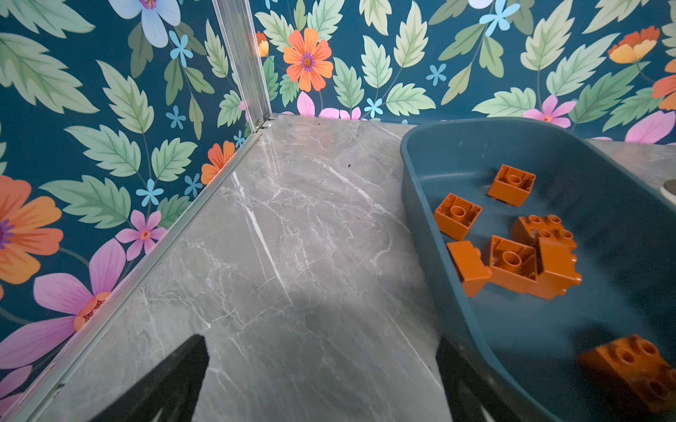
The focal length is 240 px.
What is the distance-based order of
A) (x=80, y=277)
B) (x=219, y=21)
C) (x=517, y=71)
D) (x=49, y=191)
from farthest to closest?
(x=219, y=21)
(x=517, y=71)
(x=80, y=277)
(x=49, y=191)

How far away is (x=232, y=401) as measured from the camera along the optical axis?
0.163 meters

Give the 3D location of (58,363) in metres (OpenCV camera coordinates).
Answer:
(-0.219, 0.116, 0.193)

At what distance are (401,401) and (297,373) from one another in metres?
0.072

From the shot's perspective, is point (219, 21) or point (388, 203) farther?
point (219, 21)

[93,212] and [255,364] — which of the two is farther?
[93,212]

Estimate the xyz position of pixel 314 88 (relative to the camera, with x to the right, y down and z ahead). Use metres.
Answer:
(-0.021, -0.206, 0.418)

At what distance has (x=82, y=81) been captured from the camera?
221 millimetres

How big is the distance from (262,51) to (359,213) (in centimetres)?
32.8

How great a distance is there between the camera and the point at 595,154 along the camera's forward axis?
20.5 cm

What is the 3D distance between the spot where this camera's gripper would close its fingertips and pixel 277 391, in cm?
10.2

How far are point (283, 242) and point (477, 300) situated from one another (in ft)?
0.586

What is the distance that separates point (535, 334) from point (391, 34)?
36.2cm

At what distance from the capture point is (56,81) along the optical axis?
0.204 m

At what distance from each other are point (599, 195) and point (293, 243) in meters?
0.277

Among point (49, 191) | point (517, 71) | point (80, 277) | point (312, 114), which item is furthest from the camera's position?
point (312, 114)

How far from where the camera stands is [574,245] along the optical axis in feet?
0.624

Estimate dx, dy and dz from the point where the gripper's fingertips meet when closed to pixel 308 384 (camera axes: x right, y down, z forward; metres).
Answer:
(-0.011, 0.062, 0.071)

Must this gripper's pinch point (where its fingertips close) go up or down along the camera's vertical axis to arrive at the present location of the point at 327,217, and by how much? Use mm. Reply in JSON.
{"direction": "up", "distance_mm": 46}

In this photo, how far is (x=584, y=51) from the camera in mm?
292

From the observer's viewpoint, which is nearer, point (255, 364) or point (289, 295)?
point (255, 364)

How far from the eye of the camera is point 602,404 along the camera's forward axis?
143mm

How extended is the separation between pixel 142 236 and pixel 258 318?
0.201 meters

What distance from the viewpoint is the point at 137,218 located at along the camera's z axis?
0.284 meters

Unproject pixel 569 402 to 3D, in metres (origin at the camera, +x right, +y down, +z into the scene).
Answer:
(0.149, 0.108, 0.144)

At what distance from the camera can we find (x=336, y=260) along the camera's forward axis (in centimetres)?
22.7

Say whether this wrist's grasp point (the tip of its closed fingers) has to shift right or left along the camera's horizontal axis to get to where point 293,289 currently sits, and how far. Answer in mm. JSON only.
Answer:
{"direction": "left", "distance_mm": 29}
